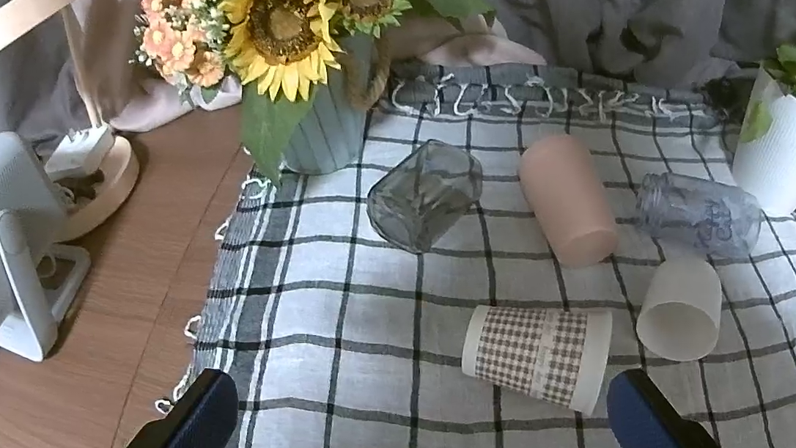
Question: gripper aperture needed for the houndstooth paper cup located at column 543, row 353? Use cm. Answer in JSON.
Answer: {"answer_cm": 5.9}

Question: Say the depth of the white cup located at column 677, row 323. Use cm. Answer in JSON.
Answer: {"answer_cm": 30.3}

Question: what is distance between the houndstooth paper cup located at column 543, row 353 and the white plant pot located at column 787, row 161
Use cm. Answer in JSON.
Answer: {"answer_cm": 38.7}

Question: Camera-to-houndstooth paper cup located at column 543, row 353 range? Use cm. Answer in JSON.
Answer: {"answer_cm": 27.1}

